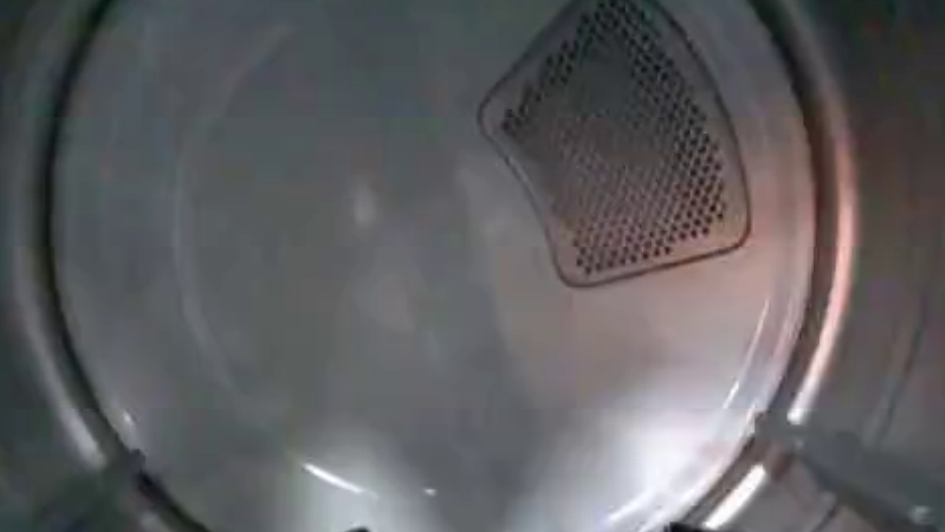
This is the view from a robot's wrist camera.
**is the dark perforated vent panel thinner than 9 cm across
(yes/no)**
no

